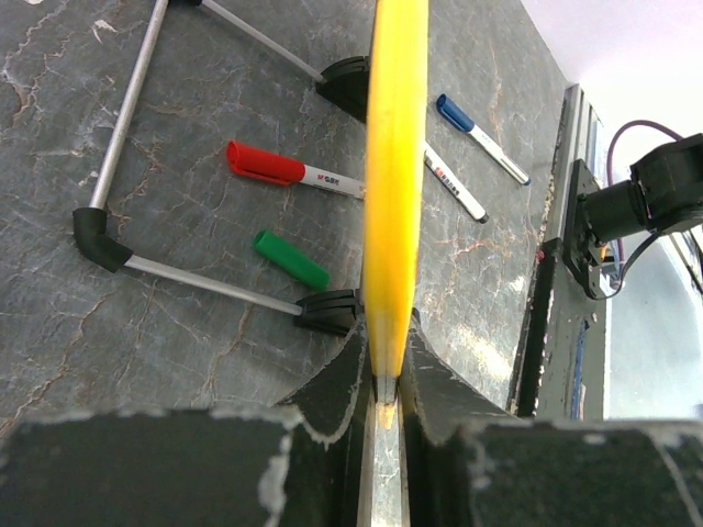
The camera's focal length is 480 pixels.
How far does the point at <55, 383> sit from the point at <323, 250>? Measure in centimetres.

13.7 centimetres

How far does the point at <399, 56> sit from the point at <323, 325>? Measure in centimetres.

18.4 centimetres

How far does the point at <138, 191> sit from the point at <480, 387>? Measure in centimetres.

24.5 centimetres

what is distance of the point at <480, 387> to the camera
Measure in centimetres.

32.7 centimetres

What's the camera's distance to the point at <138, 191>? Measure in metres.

0.206 metres

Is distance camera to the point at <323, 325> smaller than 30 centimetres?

yep

